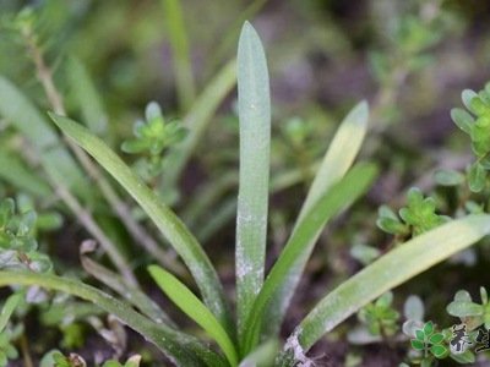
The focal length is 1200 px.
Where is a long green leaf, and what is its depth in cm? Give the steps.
Pixel: (252, 169)
Endpoints: (240, 333), (252, 27)
Size in pixels = √((252 − 240)² + (333 − 27)²) = 306 px
Real size ≈ 6.2 cm
Distance from the camera = focal length × real size ÷ size in pixels = 1200 × 6.2 ÷ 306 = 24.3 cm
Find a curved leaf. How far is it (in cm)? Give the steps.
Pixel: (316, 191)
Endpoints: (267, 333), (360, 103)
Size in pixels = √((360 − 267)² + (333 − 103)²) = 248 px
Real size ≈ 5.3 cm
Distance from the camera = focal length × real size ÷ size in pixels = 1200 × 5.3 ÷ 248 = 25.6 cm
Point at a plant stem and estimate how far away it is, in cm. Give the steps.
Pixel: (93, 170)
Endpoints: (22, 31), (177, 273)
Size in pixels = √((177 − 22)² + (273 − 31)²) = 287 px
Real size ≈ 6.7 cm
Distance from the camera = focal length × real size ÷ size in pixels = 1200 × 6.7 ÷ 287 = 28.0 cm
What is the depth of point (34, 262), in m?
0.243
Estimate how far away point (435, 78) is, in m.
0.370
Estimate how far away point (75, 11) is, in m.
0.334
